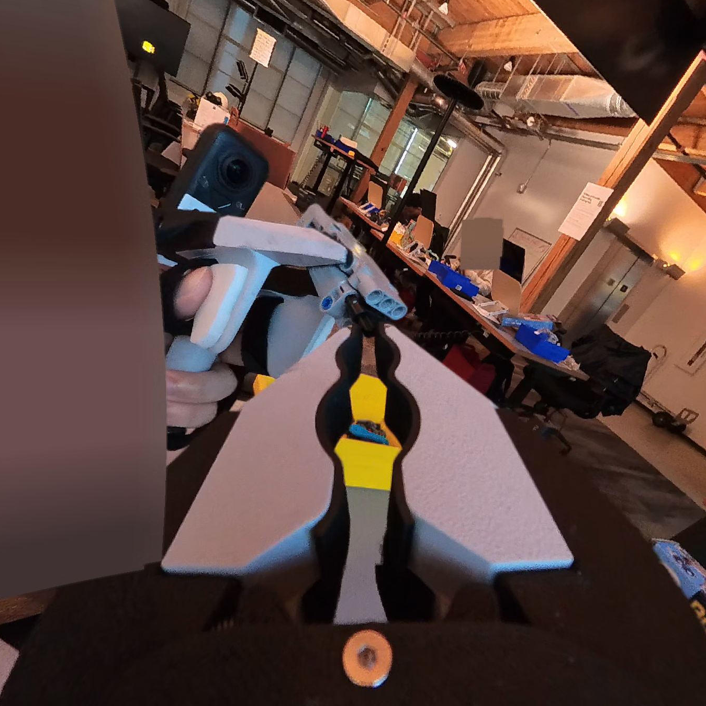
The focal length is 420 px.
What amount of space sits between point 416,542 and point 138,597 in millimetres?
42

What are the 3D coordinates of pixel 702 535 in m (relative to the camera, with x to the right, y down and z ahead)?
(1.294, 0.679, 1.474)

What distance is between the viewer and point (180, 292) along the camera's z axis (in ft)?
0.652

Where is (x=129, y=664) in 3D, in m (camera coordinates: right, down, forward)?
(-0.028, 0.039, 0.053)

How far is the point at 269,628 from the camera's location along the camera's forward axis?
0.174 feet

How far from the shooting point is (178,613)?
5.9cm

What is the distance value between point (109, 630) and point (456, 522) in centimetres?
5.2

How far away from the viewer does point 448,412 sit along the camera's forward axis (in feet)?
0.306

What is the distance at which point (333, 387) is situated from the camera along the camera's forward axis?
10.4 cm

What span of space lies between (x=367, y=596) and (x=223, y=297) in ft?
1.532

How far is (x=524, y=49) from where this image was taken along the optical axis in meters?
4.757

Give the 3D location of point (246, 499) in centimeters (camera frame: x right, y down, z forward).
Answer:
(-1.9, 2.6, 7.5)

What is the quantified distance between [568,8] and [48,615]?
135.27 inches

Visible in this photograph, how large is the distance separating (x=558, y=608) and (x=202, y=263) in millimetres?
194

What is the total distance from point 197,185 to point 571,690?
0.288m

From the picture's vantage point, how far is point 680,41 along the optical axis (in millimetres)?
2782

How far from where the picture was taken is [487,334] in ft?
8.686

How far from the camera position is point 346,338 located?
123 millimetres
